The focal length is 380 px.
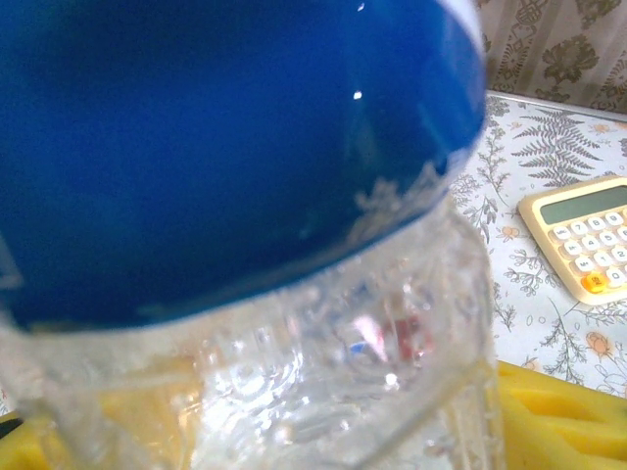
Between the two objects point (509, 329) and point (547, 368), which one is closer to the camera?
point (547, 368)

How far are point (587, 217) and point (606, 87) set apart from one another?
279 millimetres

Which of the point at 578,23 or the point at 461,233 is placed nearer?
the point at 461,233

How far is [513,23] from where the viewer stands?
0.525m

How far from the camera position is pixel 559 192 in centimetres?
40.8

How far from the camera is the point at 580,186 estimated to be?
0.408 m

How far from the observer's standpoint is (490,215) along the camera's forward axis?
0.430m

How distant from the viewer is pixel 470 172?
46.7cm

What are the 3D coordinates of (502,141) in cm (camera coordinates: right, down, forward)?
(23.9, -12.1, 48.9)

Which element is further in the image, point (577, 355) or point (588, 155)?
point (588, 155)

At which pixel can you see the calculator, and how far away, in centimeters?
[582, 240], 37.4 centimeters

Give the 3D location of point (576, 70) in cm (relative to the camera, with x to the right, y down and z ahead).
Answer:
(36.9, -23.6, 53.7)

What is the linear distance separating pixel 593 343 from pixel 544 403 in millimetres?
355

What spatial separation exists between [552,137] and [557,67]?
0.458 feet

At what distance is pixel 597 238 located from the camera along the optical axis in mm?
376

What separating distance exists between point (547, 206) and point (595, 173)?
10.3 cm

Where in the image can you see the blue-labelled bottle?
[246,147]

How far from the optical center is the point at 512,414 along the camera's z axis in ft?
0.203

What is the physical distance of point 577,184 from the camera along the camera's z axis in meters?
0.411
